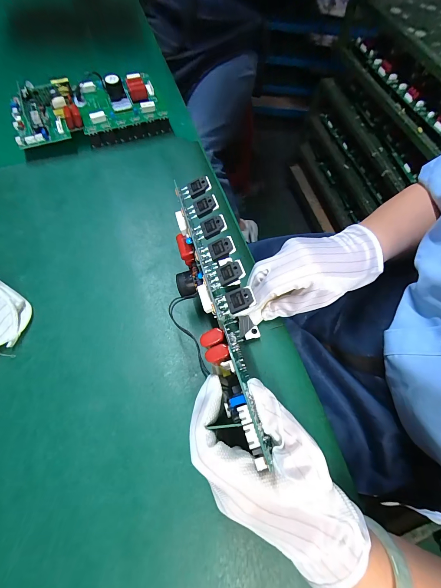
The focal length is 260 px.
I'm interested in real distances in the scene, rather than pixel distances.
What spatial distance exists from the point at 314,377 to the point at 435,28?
3.324ft

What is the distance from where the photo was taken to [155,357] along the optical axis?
0.962 feet

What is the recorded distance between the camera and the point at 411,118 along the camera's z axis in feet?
2.303

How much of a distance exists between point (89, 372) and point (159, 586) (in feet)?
0.633

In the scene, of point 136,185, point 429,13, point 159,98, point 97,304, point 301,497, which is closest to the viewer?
point 301,497

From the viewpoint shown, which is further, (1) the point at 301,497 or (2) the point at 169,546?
(2) the point at 169,546

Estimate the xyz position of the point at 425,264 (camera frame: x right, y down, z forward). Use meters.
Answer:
(0.221, -0.032, 0.284)

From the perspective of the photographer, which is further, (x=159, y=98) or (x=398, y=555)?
(x=159, y=98)

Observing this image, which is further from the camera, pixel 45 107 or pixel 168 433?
pixel 45 107

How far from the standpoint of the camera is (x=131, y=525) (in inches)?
8.90

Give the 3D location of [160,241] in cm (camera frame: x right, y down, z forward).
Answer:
(-8.1, -7.1, 35.2)

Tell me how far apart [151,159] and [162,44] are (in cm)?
60.8

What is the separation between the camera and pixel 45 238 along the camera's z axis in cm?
34.6

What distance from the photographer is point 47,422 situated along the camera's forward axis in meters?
0.259

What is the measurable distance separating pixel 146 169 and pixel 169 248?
157mm

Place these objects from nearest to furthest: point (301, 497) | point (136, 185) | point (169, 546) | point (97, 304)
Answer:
1. point (301, 497)
2. point (169, 546)
3. point (97, 304)
4. point (136, 185)

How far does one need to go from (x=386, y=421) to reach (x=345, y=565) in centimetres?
18.4

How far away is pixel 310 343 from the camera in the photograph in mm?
370

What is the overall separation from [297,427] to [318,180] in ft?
3.813

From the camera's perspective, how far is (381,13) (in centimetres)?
81.3

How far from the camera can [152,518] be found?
22.8 cm

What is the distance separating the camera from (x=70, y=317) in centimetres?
30.2

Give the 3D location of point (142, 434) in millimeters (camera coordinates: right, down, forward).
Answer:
(-79, 141, 260)
